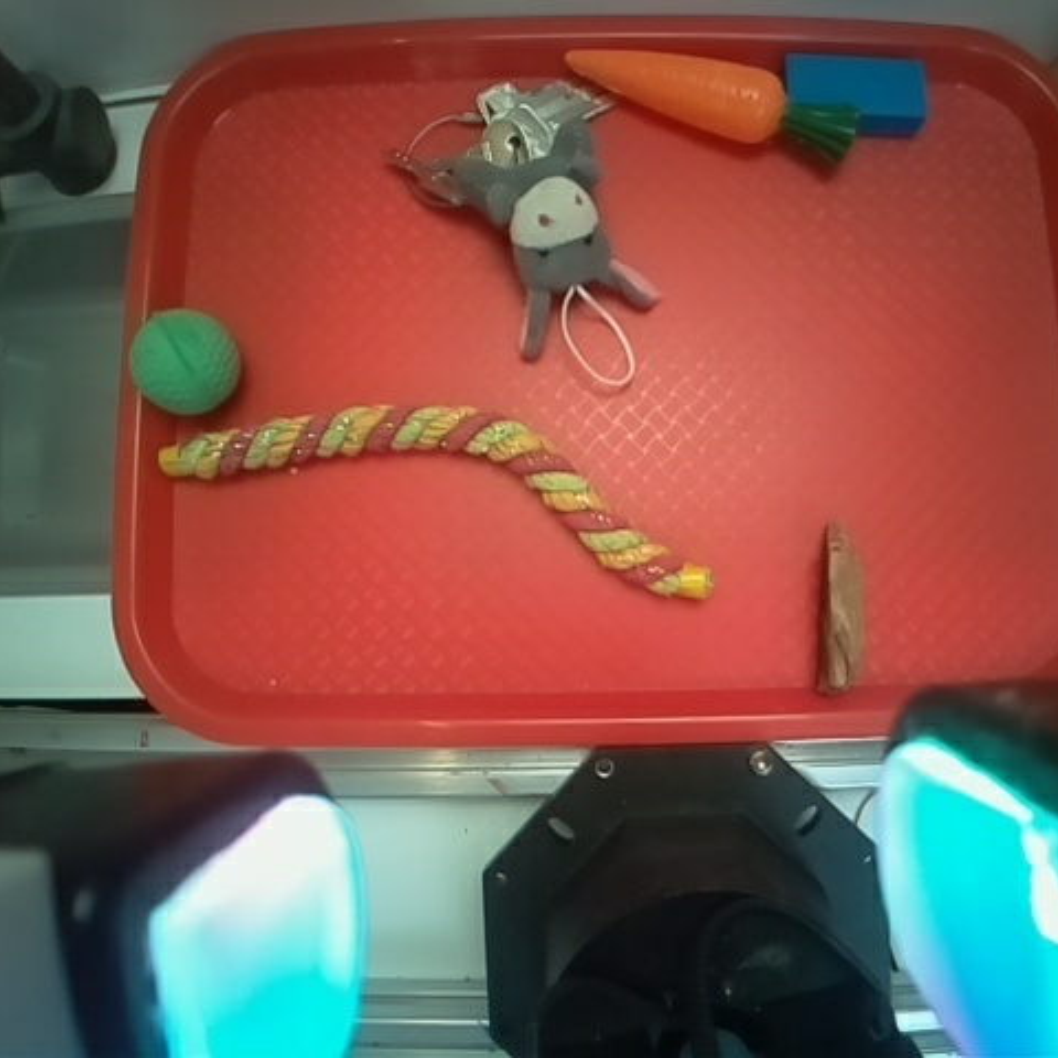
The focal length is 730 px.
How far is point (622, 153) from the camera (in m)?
0.306
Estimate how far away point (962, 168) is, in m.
0.310
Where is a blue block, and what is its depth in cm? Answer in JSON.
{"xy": [856, 95], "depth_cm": 29.9}
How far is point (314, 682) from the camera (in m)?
0.285
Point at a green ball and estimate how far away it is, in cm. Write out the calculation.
Location: (186, 360)
Endpoints: (131, 362), (239, 362)
Apparent span = 239 − 131 = 108 px
Actual span ≈ 3.9 cm
Depth = focal length × actual span / apparent span = 730 × 3.9 / 108 = 26.4 cm
